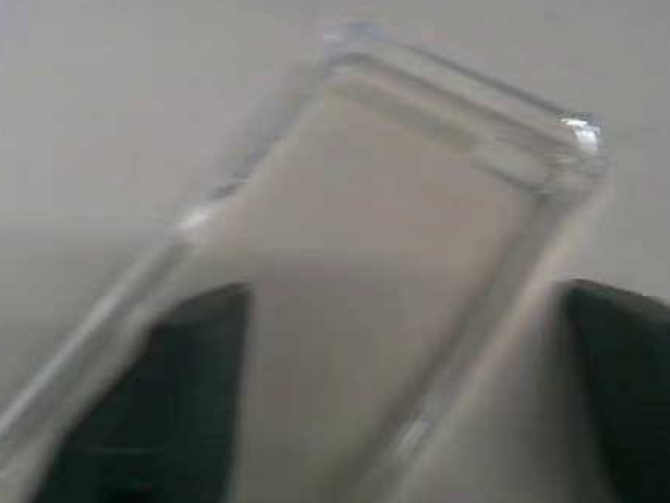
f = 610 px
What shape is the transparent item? It is a long rectangle with rounded, bumped-out corners.
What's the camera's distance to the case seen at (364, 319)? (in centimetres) Approximately 10.1 centimeters
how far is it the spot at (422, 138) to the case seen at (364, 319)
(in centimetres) Approximately 3.8 centimeters
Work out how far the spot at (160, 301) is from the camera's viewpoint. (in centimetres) Approximately 10.5 centimeters
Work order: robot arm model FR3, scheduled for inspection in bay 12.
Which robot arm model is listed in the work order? FR3
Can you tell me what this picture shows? A blurry close-up of a clear plastic phone case lying on a pale surface, with two dark gripper fingers at the lower edge of the view.
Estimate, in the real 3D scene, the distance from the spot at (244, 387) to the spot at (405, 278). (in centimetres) Approximately 3.2 centimeters
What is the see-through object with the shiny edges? A clear phone case
